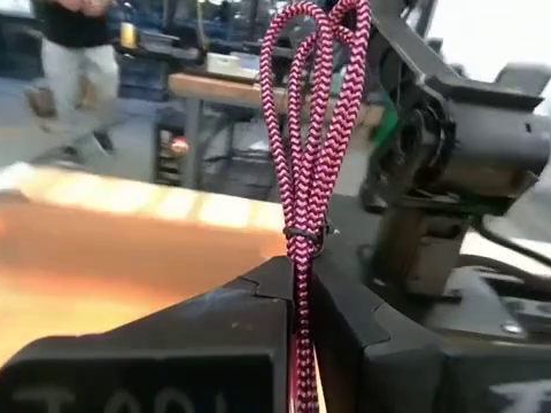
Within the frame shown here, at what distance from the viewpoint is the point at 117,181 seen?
15.89 inches

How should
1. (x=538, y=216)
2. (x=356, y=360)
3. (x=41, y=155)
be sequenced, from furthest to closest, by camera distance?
1. (x=538, y=216)
2. (x=41, y=155)
3. (x=356, y=360)

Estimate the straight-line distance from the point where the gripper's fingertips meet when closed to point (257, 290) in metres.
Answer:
0.031

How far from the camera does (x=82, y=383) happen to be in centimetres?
3.4

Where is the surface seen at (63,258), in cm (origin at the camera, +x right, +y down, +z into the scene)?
(-13.0, 3.2, 22.2)

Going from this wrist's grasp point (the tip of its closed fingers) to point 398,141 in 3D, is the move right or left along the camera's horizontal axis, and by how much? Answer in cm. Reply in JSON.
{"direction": "right", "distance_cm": 6.7}

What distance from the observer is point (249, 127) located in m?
3.184

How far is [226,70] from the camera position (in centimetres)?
160.6

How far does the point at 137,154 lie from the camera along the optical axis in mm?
2883

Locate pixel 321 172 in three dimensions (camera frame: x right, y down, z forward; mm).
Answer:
(13, -9, 103)

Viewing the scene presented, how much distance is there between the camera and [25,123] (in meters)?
3.086

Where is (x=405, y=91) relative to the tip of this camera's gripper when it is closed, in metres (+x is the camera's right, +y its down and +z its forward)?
(0.073, -0.091, 0.121)

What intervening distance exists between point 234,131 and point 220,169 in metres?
0.559

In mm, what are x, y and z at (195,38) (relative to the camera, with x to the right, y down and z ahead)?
(-728, -1527, 3355)

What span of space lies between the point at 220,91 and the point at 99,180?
3.464 ft

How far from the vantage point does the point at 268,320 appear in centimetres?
6.6

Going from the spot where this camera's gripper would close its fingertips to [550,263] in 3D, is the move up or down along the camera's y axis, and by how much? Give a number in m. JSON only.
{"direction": "down", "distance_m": 0.030}

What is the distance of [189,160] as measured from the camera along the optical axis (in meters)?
1.607

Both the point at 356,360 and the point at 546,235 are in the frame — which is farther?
the point at 546,235

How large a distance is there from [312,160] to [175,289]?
0.521ft

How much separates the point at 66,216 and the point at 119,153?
9.449ft

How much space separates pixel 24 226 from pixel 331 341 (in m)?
0.215

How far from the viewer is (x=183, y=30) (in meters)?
3.539

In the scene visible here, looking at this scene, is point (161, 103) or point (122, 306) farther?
point (161, 103)

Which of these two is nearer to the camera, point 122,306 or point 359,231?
point 122,306

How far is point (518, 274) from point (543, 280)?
1.8cm

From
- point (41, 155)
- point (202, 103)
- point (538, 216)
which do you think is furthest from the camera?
point (538, 216)
